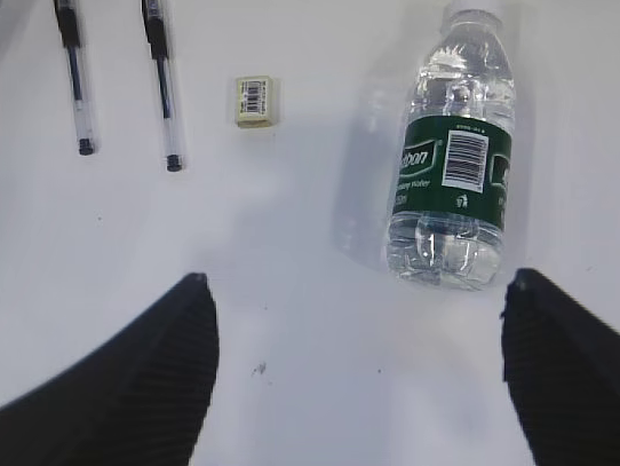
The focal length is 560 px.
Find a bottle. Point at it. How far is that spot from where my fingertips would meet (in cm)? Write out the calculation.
Where the fingertips would meet: at (356, 287), depth ≈ 12.1 cm
Bottle: at (446, 224), depth ≈ 27.8 cm
Ahead = object depth − fingertip depth = 27.8 − 12.1 = 15.7 cm
Right of the fingertips ≈ 4.3 cm
Down from the fingertips ≈ 0.2 cm
Total distance = √(ahead² + right² + down²) = √(15.7² + 4.3² + 0.2²) = 16.3 cm
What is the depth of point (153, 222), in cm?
34.8
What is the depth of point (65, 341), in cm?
32.8
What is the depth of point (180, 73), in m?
0.384
